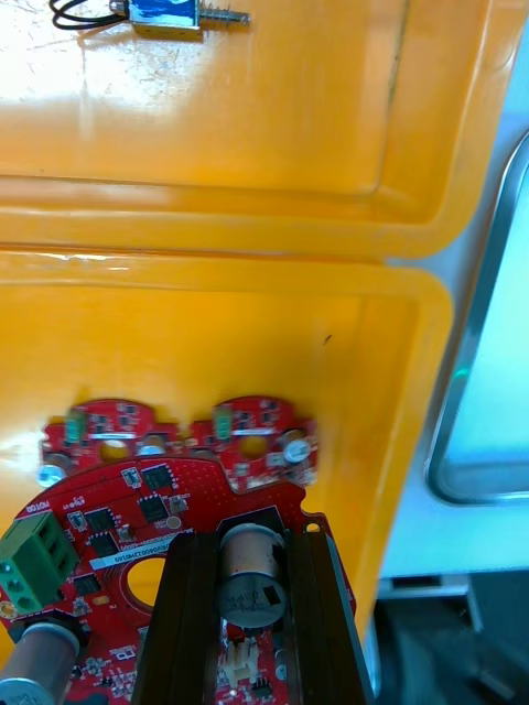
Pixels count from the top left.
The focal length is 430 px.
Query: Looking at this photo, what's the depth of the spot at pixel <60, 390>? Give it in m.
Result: Somewhere near 0.270m.
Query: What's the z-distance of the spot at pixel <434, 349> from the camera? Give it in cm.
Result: 21.0cm.
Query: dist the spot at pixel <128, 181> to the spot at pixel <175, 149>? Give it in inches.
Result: Close to 1.2in.
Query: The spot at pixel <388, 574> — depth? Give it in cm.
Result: It's about 37.7cm away.
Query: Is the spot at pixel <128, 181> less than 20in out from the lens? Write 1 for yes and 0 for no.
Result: 1
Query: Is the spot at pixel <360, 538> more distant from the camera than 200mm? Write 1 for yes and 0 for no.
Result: 1
